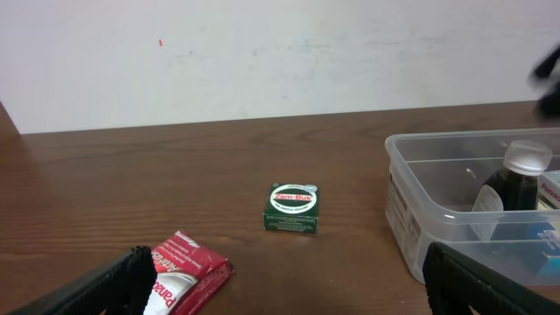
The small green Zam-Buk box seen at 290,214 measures 5.8 cm across.
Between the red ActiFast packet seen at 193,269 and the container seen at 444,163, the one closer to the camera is the red ActiFast packet.
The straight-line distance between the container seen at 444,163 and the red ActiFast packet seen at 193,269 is 28.8 cm.
